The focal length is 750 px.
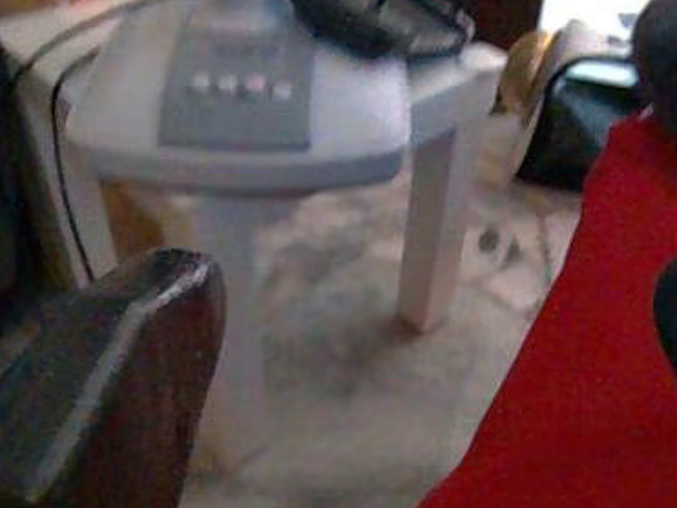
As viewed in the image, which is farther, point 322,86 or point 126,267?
point 322,86

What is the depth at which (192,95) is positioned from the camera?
506mm

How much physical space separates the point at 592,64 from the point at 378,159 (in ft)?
1.88

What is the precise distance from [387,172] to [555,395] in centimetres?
24.5

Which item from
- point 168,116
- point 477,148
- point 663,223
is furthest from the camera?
point 477,148

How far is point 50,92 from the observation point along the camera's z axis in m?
0.63

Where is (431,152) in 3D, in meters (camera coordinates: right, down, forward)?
(0.093, -0.101, 0.724)

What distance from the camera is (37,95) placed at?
2.149ft

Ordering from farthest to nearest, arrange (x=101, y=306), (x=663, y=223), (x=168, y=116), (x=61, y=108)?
(x=61, y=108) > (x=168, y=116) > (x=663, y=223) > (x=101, y=306)

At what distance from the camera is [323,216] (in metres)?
1.04

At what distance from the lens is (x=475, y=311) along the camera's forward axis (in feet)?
3.00

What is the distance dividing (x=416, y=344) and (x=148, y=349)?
0.81 m

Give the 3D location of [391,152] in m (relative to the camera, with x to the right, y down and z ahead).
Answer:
(0.037, -0.071, 0.509)

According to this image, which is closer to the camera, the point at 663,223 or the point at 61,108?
the point at 663,223

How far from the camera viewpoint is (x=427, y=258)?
0.81 meters

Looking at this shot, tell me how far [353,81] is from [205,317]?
465 mm

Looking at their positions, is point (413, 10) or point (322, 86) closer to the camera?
point (322, 86)

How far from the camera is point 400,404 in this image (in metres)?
0.81

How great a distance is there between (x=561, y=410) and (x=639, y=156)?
0.12 m

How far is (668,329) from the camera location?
0.326 feet

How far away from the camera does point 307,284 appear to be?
94.4 centimetres

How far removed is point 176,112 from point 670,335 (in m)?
0.44

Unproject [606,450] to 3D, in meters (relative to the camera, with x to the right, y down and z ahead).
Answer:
(0.102, 0.075, 0.275)
